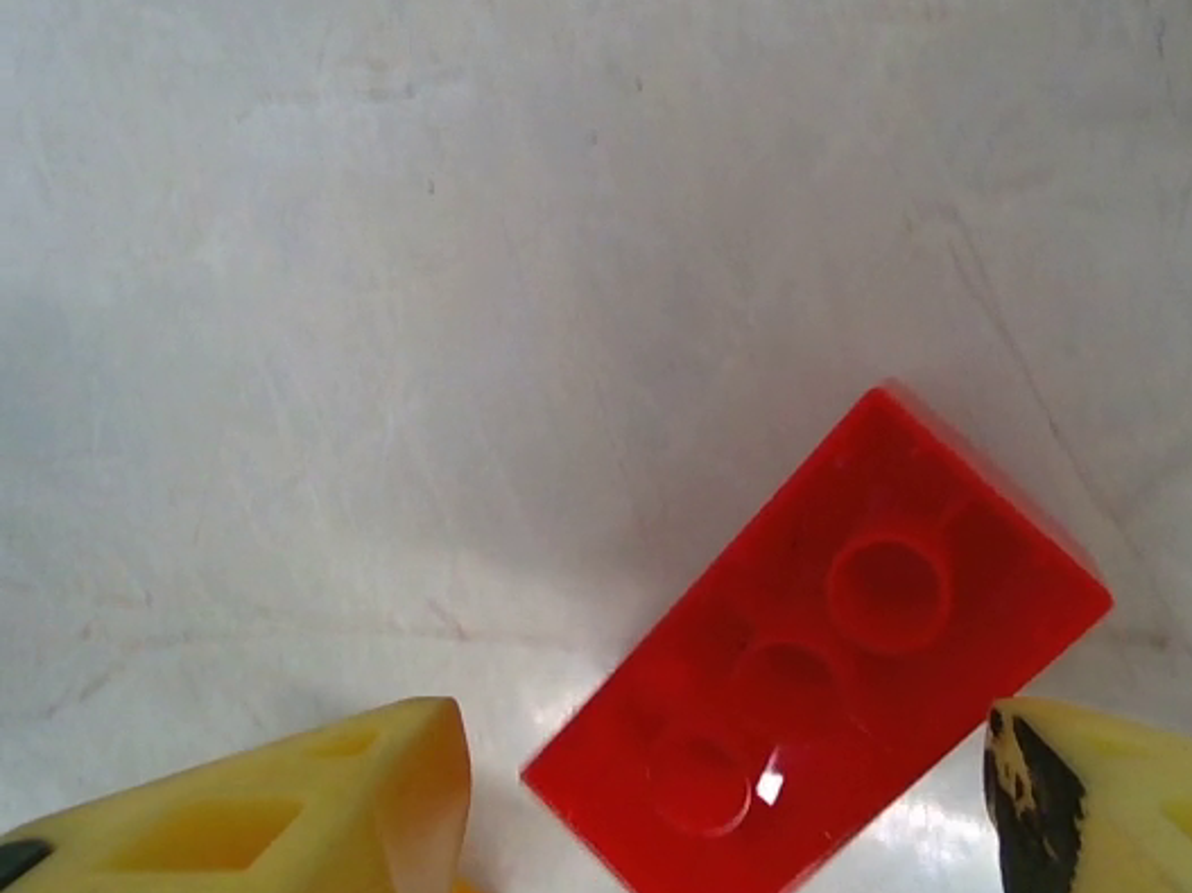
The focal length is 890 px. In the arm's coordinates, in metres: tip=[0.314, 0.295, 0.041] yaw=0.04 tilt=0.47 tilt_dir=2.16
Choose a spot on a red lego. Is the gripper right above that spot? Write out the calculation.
Red lego: pixel (826, 656)
Spot straight below the gripper: (746, 713)
Offset right in the picture ≈ 0.009 m
Offset up in the picture ≈ 0.008 m
Picture right, in the arm's axes = (cos(yaw), sin(yaw)) = (cos(0.04), sin(0.04)) = (0.999, 0.040)
Picture up, in the arm's axes = (-sin(yaw), cos(yaw)) = (-0.040, 0.999)
Move = offset right · picture right + offset up · picture up = 0.009 · (0.999, 0.040) + 0.008 · (-0.040, 0.999) = (0.009, 0.008) m
New position = tip + move = (0.314, 0.295) + (0.009, 0.008) = (0.323, 0.303) m
Distance to move = √(0.009² + 0.008²) = 0.012 m
Lined up (within 0.02 m)? 0.012 < 0.02, so yes
